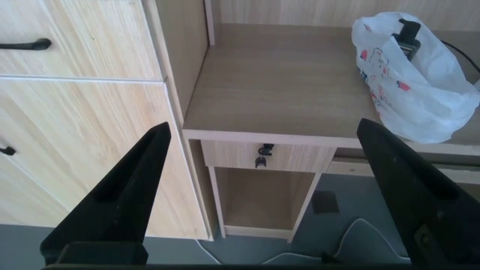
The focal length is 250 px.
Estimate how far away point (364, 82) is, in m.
0.580
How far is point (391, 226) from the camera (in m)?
1.060
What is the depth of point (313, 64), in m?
0.623
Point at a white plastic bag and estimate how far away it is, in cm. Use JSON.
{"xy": [420, 82], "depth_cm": 41.8}
